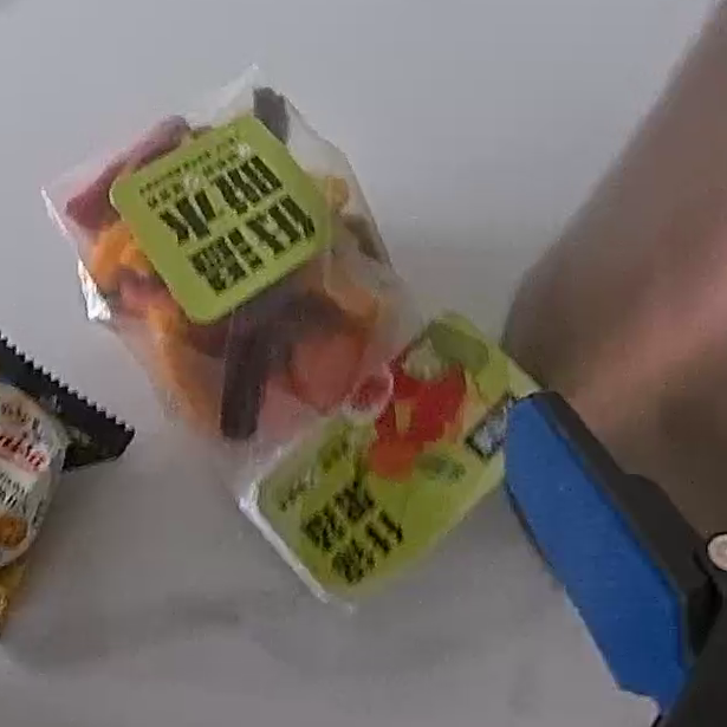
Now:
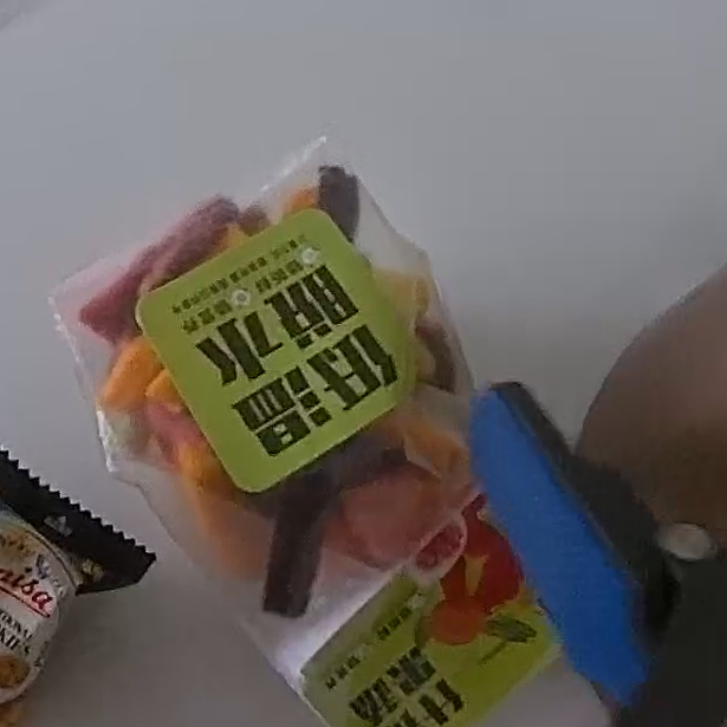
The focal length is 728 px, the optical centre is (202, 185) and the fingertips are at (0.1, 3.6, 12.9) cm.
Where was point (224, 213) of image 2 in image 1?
[177, 126]
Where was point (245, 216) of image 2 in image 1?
[196, 130]
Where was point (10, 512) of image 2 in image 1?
[10, 385]
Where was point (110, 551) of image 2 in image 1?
[95, 426]
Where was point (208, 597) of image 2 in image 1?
[180, 452]
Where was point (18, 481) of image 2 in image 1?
[16, 365]
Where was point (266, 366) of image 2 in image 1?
[211, 228]
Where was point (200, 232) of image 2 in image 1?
[159, 140]
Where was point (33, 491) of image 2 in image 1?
[29, 374]
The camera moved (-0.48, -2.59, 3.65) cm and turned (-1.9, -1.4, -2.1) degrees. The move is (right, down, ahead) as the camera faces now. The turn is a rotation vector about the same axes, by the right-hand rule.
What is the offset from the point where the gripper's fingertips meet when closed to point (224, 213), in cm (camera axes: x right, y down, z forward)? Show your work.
In image 1: (177, 126)
Lens distortion: small
Corrected for the turn = (177, 126) rotated by (1.9, 1.4, 2.1) degrees = (197, 101)
Disparity in y = 101 - 213 = -112 px
Pixels from centre = 101 - 185 = -84 px
Depth = (focal length * move down - pixels from centre * move ahead) / disparity = (728 * (-2.59) - (-84) * 3.65) / (-112) = (-1885.52 - (-306.6)) / (-112) = -1578.92 / (-112) = 14.1 cm
Right of the camera = (x - centre x) * depth / focal length = (224 - 202) * 14.1 / 728 = 0.4 cm
Down from the camera = (y - centre y) * depth / focal length = (213 - 185) * 14.1 / 728 = 0.5 cm
Offset = (right, down, depth) - fingertips = (0.4, 0.5, 14.1) - (0.1, 3.6, 12.9) = (0.3, -3.1, 1.2) cm
Between the fingers? no
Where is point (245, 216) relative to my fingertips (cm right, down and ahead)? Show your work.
In image 1: (196, 130)
Lens distortion: small
Corrected for the turn = (196, 130) rotated by (1.9, 1.4, 2.1) degrees = (216, 106)
Disparity in y = 106 - 216 = -110 px
Pixels from centre = 106 - 185 = -79 px
Depth = (focal length * move down - pixels from centre * move ahead) / disparity = (728 * (-2.59) - (-79) * 3.65) / (-110) = (-1885.52 - (-288.35)) / (-110) = -1597.17 / (-110) = 14.5 cm
Right of the camera = (x - centre x) * depth / focal length = (245 - 202) * 14.5 / 728 = 0.9 cm
Down from the camera = (y - centre y) * depth / focal length = (216 - 185) * 14.5 / 728 = 0.6 cm
Offset = (right, down, depth) - fingertips = (0.9, 0.6, 14.5) - (0.1, 3.6, 12.9) = (0.8, -3.0, 1.6) cm
Between the fingers? no
